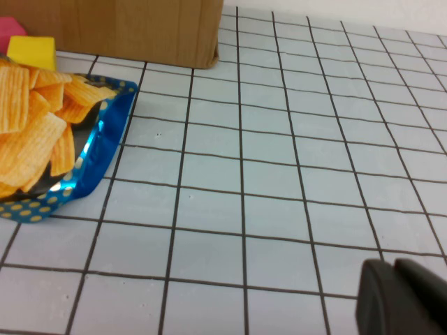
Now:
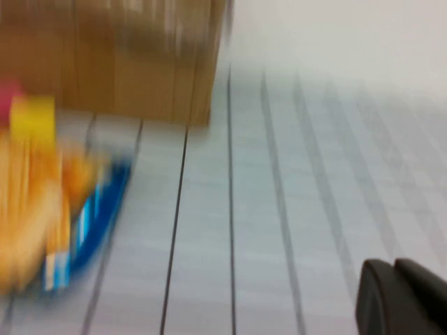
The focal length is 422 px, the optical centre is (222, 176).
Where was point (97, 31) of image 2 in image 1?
out of view
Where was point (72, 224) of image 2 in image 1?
[77, 148]
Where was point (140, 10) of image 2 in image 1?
out of view
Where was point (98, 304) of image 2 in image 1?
[106, 229]
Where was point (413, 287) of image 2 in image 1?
on the gripper
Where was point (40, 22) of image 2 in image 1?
out of view
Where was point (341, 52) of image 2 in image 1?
out of view
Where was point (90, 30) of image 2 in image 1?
out of view
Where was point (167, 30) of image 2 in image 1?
out of view
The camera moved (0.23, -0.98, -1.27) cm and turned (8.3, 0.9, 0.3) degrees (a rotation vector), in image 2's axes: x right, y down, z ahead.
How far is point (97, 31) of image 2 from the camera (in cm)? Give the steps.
In image 1: out of view, so can't triangulate
Depth ≈ 37.3 cm
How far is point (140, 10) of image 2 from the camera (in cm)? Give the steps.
In image 1: out of view, so can't triangulate
Depth ≈ 35.9 cm
